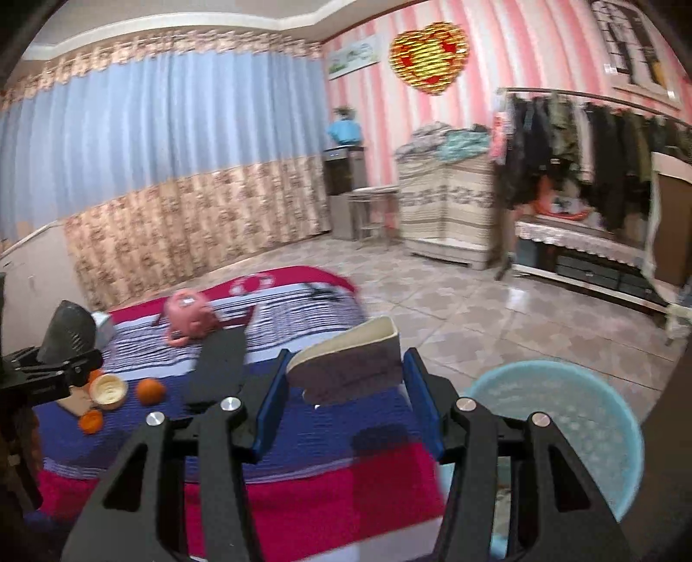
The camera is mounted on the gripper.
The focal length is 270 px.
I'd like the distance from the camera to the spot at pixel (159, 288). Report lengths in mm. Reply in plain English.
Seen from the camera, the spot at pixel (159, 288) lies at a depth of 2026 mm.

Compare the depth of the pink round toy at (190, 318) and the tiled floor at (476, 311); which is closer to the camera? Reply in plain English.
Comparing the pink round toy at (190, 318) with the tiled floor at (476, 311), the nearer to the camera is the pink round toy.

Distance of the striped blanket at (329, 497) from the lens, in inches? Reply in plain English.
In this image, the depth of the striped blanket at (329, 497) is roughly 6.3 in.

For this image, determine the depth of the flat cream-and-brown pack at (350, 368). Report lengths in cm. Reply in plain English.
Measured from the camera, the flat cream-and-brown pack at (350, 368) is 11.2 cm away.

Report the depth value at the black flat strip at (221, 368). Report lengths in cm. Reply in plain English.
Seen from the camera, the black flat strip at (221, 368) lies at a depth of 30.0 cm.

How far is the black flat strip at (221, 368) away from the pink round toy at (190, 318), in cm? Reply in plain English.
The distance of the black flat strip at (221, 368) from the pink round toy at (190, 318) is about 11.9 cm.

